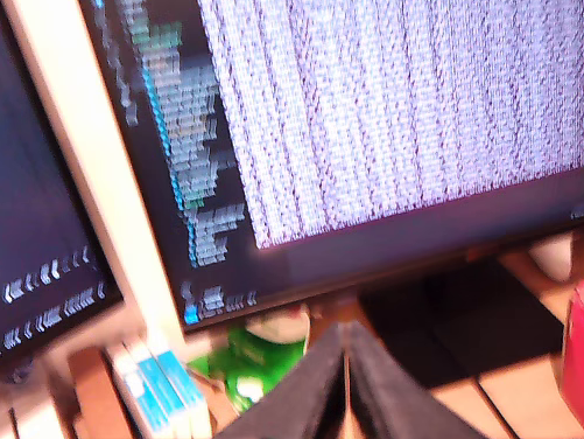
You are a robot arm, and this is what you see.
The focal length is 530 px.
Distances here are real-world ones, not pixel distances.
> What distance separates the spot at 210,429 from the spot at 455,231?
30.3 centimetres
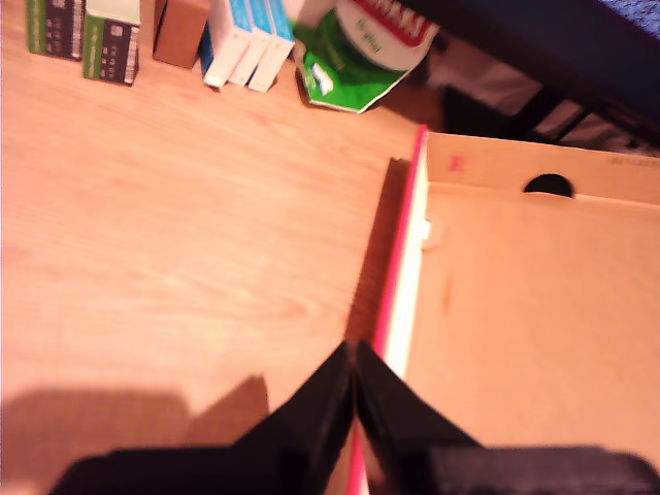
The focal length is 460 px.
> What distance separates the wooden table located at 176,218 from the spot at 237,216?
4.0 centimetres
